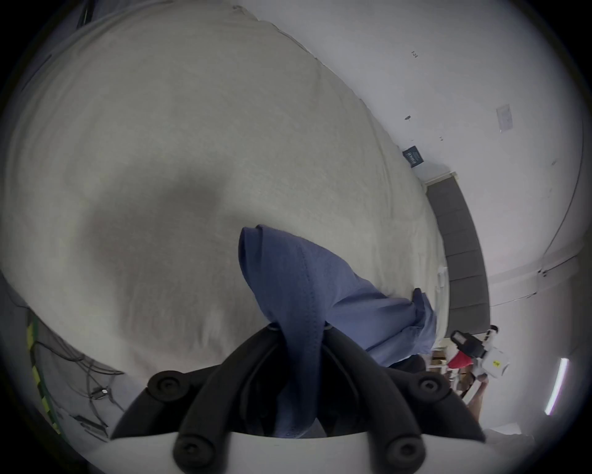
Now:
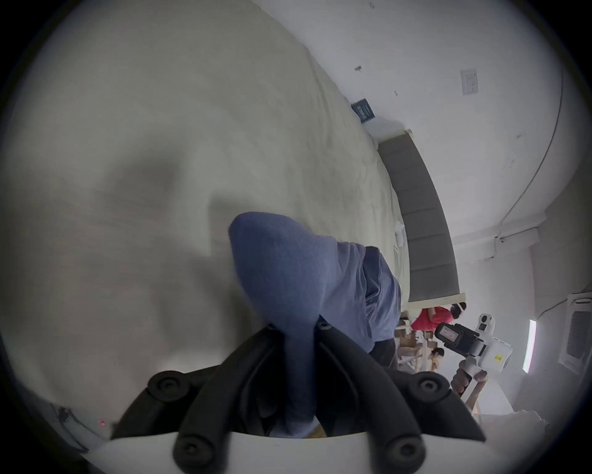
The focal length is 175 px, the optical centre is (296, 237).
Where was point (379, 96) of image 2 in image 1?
[426, 141]
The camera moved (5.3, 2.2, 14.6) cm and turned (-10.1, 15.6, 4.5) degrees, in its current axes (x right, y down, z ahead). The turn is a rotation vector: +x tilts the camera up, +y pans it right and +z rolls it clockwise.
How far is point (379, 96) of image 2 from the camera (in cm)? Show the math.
In image 1: (426, 141)
Lens distortion: too large to triangulate
Estimated depth ≈ 84.6 cm
